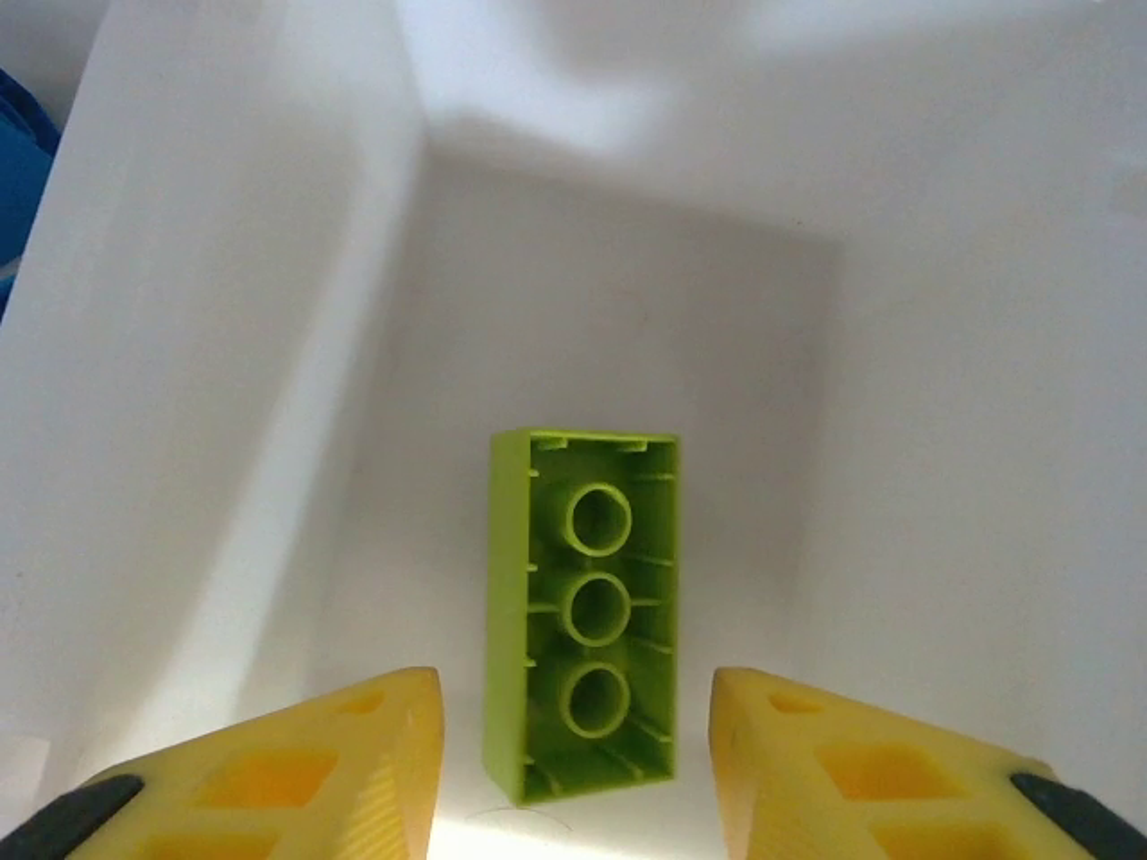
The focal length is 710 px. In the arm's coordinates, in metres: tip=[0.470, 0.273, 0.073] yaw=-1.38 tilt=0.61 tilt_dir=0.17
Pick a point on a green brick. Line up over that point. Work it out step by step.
Green brick: pixel (586, 608)
Spot straight below the gripper: (573, 661)
Offset right in the picture ~ 0.003 m
Offset up in the picture ~ 0.010 m
Picture right, in the arm's axes = (cos(yaw), sin(yaw)) = (cos(-1.38), sin(-1.38)) = (0.190, -0.982)
Picture up, in the arm's axes = (-sin(yaw), cos(yaw)) = (0.982, 0.190)
Move = offset right * picture right + offset up * picture up = 0.003 * (0.190, -0.982) + 0.010 * (0.982, 0.190) = (0.010, -0.001) m
Goal = tip + move = (0.470, 0.273) + (0.010, -0.001) = (0.480, 0.272) m
Length of the move = sqrt(0.010**2 + (-0.001)**2) = 0.010 m
Lined up before the move (within 0.02 m)? 0.010 < 0.02, so yes
